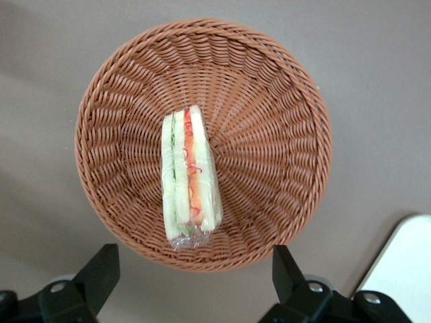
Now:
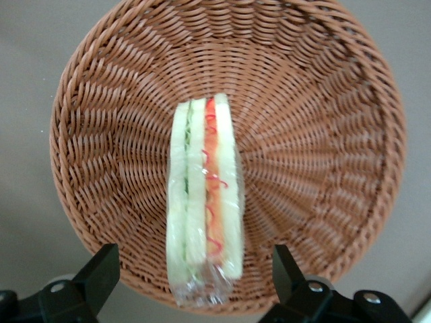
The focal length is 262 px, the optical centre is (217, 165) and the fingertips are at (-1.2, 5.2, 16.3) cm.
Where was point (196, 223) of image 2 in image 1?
[181, 197]
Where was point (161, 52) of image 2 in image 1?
[148, 80]
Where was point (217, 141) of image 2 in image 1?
[193, 141]
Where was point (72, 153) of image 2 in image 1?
[92, 161]
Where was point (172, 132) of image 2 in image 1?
[162, 138]
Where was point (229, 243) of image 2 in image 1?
[205, 208]
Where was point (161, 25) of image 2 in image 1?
[145, 62]
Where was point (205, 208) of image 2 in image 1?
[187, 187]
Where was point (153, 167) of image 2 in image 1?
[152, 166]
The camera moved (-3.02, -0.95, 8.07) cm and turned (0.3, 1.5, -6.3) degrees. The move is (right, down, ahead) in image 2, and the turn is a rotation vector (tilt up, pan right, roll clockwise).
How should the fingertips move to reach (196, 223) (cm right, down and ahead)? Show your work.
In image 1: (181, 197)
Lens distortion: small
Corrected for the turn = (181, 197) rotated by (-0.3, -1.5, 6.3) degrees = (171, 194)
Shift in y = 194 - 223 = -29 px
Pixels from centre = 194 - 165 = 29 px
Depth = (focal length × move down - pixels from centre × move ahead) / shift = (262 × (-0.95) - 29 × 8.07) / (-29) = (-248.9 - 234.03) / (-29) = -482.93 / (-29) = 16.7 cm
Right of the camera = (x - centre x) × depth / focal length = (196 - 217) × 16.7 / 262 = -1.3 cm
Down from the camera = (y - centre y) × depth / focal length = (223 - 165) × 16.7 / 262 = 3.7 cm
Offset = (right, down, depth) - fingertips = (-1.3, 3.7, 16.7) - (-1.2, 5.2, 16.3) = (-0.1, -1.5, 0.4) cm
Is that point where the fingertips would close? maybe
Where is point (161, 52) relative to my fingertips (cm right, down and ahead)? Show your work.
In image 1: (148, 80)
Lens distortion: small
Corrected for the turn = (148, 80) rotated by (-0.3, -1.5, 6.3) degrees = (151, 73)
Shift in y = 73 - 52 = 21 px
Pixels from centre = 73 - 165 = -92 px
Depth = (focal length × move down - pixels from centre × move ahead) / shift = (262 × (-0.95) - (-92) × 8.07) / 21 = (-248.9 - (-742.44)) / 21 = 493.54 / 21 = 23.5 cm
Right of the camera = (x - centre x) × depth / focal length = (161 - 217) × 23.5 / 262 = -5.0 cm
Down from the camera = (y - centre y) × depth / focal length = (52 - 165) × 23.5 / 262 = -10.1 cm
Offset = (right, down, depth) - fingertips = (-5.0, -10.1, 23.5) - (-1.2, 5.2, 16.3) = (-3.8, -15.3, 7.2) cm
Is that point where the fingertips would close? no
